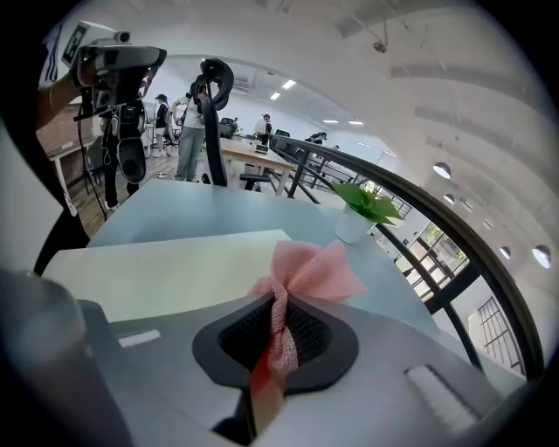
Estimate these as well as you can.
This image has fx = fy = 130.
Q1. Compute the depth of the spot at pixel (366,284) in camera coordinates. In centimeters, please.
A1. Approximately 25.1 cm.

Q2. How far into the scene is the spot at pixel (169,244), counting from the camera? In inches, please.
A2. Approximately 4.7 in.

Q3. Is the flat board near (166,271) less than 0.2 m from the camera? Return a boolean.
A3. True

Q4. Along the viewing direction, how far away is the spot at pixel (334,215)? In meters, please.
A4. Approximately 0.499 m.

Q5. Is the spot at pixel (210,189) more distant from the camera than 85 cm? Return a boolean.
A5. False

